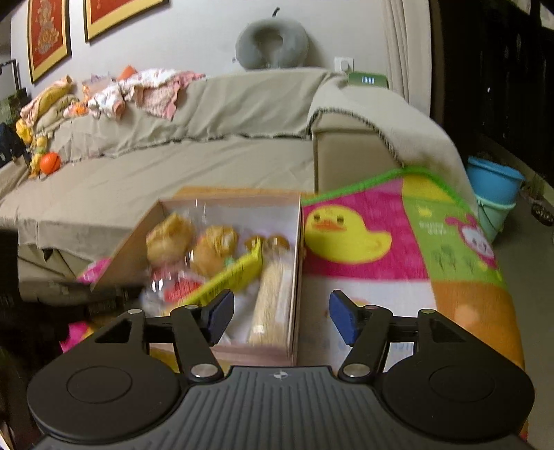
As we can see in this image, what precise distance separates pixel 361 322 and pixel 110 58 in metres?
1.80

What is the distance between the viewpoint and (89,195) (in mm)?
722

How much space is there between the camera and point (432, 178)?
38.3 centimetres

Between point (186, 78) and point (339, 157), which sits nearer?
point (339, 157)

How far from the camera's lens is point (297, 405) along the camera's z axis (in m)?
0.04

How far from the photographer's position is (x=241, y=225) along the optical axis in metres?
0.32

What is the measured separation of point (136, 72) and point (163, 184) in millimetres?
998

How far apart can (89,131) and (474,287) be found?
1.72 metres

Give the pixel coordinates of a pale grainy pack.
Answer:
(274, 294)

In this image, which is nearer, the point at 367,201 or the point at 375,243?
the point at 375,243

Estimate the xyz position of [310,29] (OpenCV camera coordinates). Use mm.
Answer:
(131, -912, 881)

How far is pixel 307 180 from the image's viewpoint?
0.64m

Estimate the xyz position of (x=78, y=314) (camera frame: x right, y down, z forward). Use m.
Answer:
(-0.150, 0.060, 0.140)

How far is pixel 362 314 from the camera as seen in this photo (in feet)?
0.30

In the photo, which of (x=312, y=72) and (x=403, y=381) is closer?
(x=403, y=381)

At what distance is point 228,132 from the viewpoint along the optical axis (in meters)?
1.00

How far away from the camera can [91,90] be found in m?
1.02

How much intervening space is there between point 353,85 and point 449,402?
99.5 cm
